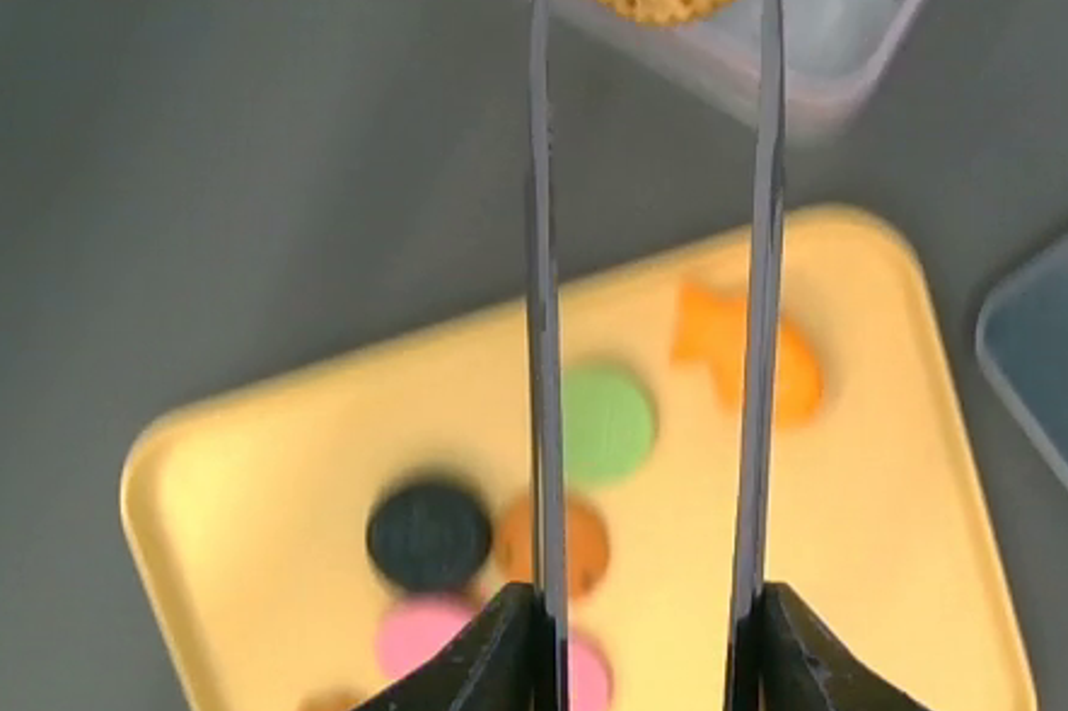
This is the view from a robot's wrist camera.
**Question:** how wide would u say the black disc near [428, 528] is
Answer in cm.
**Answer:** 4.5 cm.

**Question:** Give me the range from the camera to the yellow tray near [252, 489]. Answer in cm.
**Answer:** 35.9 cm.

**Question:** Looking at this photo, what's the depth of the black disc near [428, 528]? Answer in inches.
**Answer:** 13.6 in.

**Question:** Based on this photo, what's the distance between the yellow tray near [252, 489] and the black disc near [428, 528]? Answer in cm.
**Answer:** 7.4 cm.

